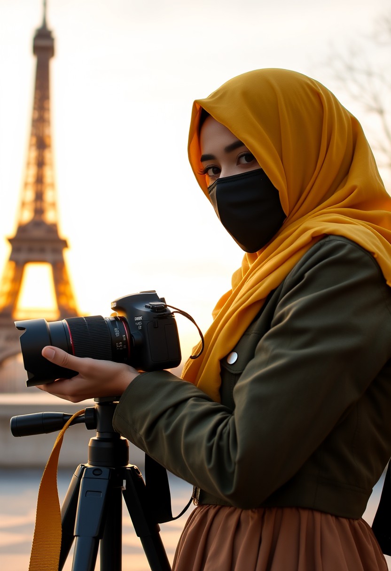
Range to the tripod handle at pixel column 49, row 422?
1) 2.84 metres
2) 0.56 metres
3) 1.65 metres
4) 0.96 metres

3)

Give me the depth of the camera lens at pixel column 72, row 343.
1) 2.57 metres
2) 1.53 metres

2)

The dslr camera at pixel column 105, row 338 — depth?
1) 1.56 metres
2) 0.90 metres

1)

